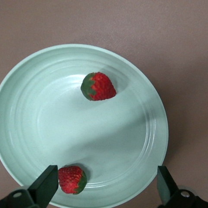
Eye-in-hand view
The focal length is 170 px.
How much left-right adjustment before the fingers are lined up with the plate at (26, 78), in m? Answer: 0.092 m left.
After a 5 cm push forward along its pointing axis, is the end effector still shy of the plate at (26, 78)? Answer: No.
